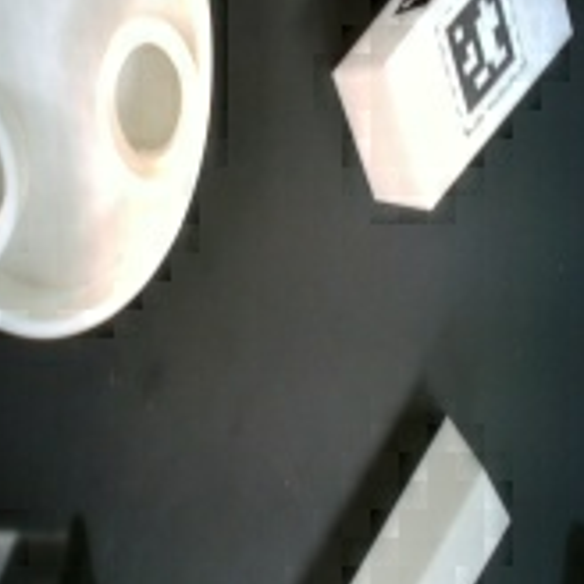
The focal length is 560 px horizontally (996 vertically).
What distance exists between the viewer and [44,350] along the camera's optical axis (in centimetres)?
21.1

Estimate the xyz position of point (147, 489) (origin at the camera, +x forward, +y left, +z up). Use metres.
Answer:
(0.229, 0.059, -0.045)

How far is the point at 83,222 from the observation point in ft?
0.642

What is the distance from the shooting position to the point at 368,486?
0.254 meters

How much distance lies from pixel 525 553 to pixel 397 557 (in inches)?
3.12

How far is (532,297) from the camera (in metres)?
0.258

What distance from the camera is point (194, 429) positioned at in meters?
0.230

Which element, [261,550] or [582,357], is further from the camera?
[582,357]

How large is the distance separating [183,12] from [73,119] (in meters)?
0.042

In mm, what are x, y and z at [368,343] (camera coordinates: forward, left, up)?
(242, -33, -13)

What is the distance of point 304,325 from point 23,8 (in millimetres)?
121

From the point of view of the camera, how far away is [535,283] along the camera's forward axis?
0.845ft

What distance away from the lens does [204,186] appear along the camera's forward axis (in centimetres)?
21.5

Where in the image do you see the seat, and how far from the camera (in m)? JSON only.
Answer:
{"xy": [30, 97], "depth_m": 0.185}

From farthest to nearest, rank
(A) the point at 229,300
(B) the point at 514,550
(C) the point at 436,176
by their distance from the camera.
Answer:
(B) the point at 514,550 > (A) the point at 229,300 > (C) the point at 436,176

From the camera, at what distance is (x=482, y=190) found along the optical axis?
0.243m

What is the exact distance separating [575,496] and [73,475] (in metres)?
0.236

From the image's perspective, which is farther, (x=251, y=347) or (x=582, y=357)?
(x=582, y=357)
